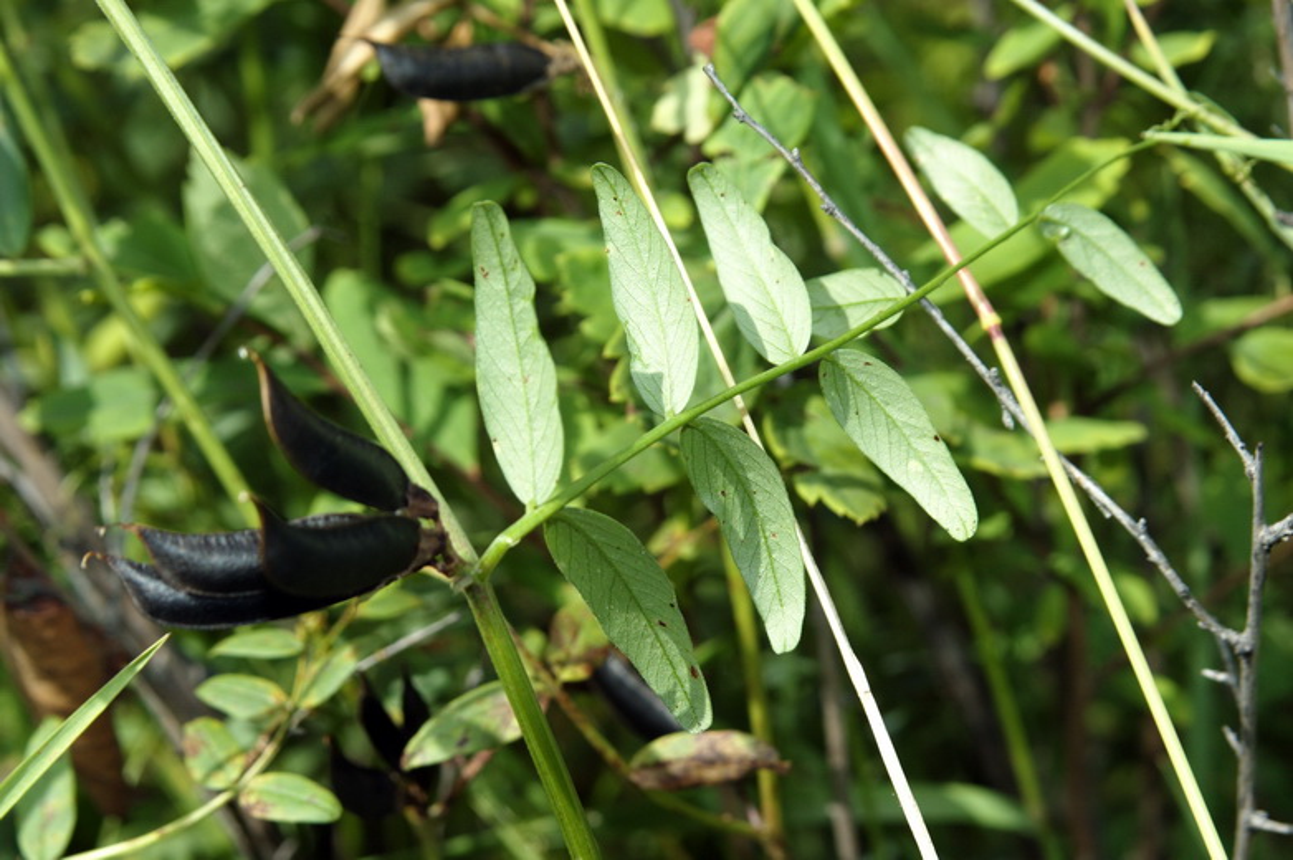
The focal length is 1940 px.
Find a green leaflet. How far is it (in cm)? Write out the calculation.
Location: (515, 361)
Edge pixels: (488, 205), (534, 503)
Apparent span = sqrt((534 - 488)**2 + (503 - 205)**2) = 302 px
Physical span ~ 3.1 cm
Distance = focal length * physical span / apparent span = 1940 * 3.1 / 302 = 19.9 cm
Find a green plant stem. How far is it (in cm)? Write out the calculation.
Location: (761, 379)
Edge pixels: (473, 573), (1148, 146)
Apparent span = sqrt((1148 - 473)**2 + (573 - 146)**2) = 799 px
Physical span ~ 8.1 cm
Distance = focal length * physical span / apparent span = 1940 * 8.1 / 799 = 19.7 cm
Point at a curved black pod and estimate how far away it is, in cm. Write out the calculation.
Location: (217, 556)
Edge pixels: (152, 563), (362, 518)
Apparent span = sqrt((362 - 152)**2 + (563 - 518)**2) = 215 px
Physical span ~ 2.1 cm
Distance = focal length * physical span / apparent span = 1940 * 2.1 / 215 = 18.9 cm
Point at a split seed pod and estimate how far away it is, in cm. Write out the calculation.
Location: (463, 70)
Edge pixels: (382, 70), (553, 70)
Apparent span = 553 - 382 = 171 px
Physical span ~ 2.3 cm
Distance = focal length * physical span / apparent span = 1940 * 2.3 / 171 = 26.1 cm
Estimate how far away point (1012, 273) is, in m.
0.280
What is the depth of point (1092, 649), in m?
0.326
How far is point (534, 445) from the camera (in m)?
0.201
